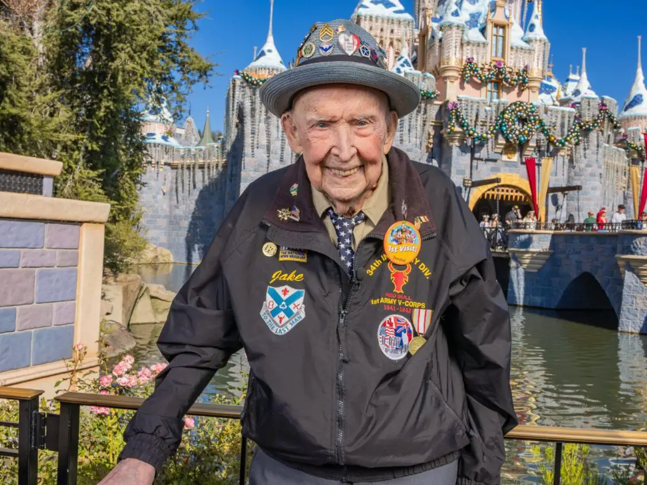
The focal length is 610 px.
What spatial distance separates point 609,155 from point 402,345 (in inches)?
1483

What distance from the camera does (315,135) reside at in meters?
1.79

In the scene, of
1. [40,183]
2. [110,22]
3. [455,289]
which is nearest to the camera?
[455,289]

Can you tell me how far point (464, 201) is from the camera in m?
1.93

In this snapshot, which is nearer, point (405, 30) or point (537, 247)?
point (537, 247)

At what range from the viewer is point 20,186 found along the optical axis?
473cm

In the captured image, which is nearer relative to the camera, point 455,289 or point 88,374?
point 455,289

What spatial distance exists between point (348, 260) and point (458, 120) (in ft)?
95.7

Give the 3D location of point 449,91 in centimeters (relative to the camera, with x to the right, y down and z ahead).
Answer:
(644, -771, 3116)

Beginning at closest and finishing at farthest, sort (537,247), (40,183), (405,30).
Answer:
(40,183), (537,247), (405,30)

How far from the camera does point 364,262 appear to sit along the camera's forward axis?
5.66 feet

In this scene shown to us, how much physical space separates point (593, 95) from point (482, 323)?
34.2m

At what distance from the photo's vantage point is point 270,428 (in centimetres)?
169

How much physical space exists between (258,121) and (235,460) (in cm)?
2802

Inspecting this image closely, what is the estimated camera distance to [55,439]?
8.28ft

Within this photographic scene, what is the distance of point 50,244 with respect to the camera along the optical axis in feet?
16.2

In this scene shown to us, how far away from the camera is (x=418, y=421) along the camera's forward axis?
1.64 metres

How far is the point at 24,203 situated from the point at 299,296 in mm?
3662

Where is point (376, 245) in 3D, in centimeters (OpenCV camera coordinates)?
(15, 1, 174)

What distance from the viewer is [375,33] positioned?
35.3 metres

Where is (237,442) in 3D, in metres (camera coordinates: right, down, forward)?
(-0.54, 1.26, 3.86)

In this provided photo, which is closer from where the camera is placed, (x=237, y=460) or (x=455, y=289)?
(x=455, y=289)

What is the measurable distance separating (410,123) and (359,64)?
28.4 metres
